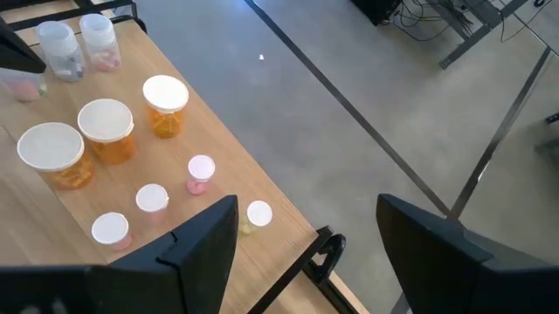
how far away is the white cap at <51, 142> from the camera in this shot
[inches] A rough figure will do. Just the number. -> 10
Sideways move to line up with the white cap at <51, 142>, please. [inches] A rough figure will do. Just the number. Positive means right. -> -8
